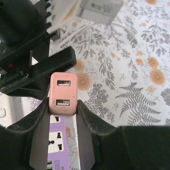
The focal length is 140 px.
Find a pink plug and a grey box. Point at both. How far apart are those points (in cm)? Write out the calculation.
Pink plug: pixel (63, 92), depth ≈ 12.6 cm
Grey box: pixel (100, 8), depth ≈ 13.4 cm
Gap across the image ≈ 8.9 cm
Depth gap = 13.4 - 12.6 = 0.8 cm
Distance = sqrt(gap across the image^2 + depth gap^2) = sqrt(8.9^2 + 0.8^2) = 8.9 cm
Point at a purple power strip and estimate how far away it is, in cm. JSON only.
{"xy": [57, 139], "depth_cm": 24.8}
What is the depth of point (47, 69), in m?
0.146
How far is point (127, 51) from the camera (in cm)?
36.2
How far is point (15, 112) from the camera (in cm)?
28.2
